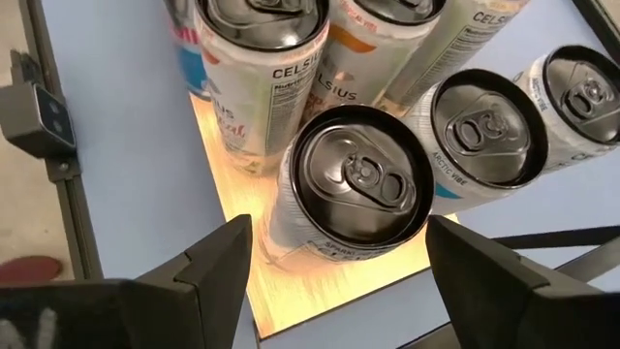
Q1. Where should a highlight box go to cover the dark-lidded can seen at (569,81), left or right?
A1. right

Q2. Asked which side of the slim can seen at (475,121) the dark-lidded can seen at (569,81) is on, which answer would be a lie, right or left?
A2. left

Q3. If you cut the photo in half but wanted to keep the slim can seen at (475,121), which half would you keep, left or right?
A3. right

